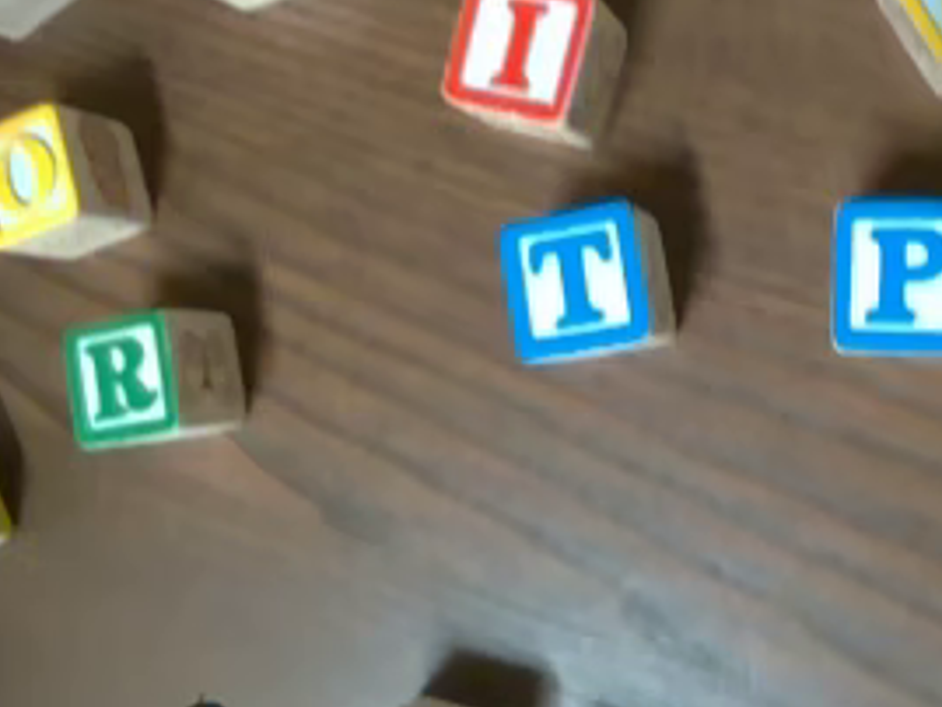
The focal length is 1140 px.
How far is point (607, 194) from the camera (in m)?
0.272
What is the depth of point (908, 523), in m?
0.253
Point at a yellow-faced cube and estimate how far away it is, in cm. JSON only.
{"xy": [57, 183], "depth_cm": 27.8}
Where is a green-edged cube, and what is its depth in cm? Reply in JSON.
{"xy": [152, 358], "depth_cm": 27.1}
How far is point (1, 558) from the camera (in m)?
0.319
